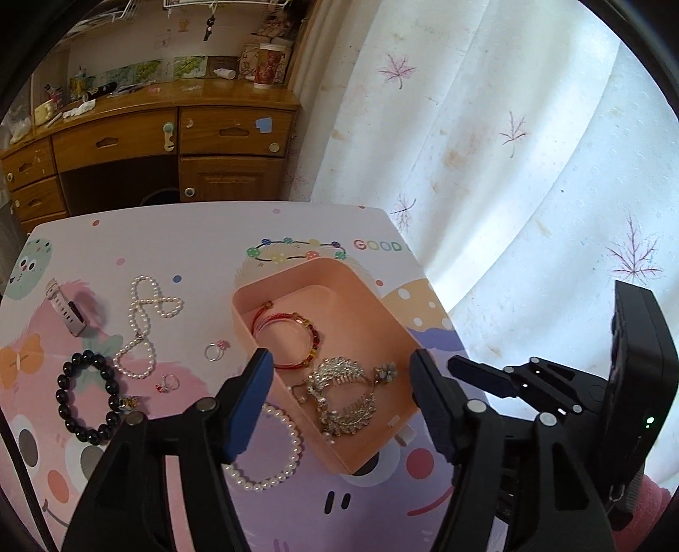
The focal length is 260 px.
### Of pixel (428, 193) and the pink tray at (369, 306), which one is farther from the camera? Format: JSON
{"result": "pixel (428, 193)"}

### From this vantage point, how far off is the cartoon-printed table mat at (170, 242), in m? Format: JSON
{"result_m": 0.276}

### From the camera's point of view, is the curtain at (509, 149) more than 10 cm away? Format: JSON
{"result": true}

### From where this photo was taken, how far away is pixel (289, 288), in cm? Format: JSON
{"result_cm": 27.3}

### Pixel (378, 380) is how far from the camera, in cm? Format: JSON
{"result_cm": 24.0}

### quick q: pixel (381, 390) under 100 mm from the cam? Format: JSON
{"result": false}

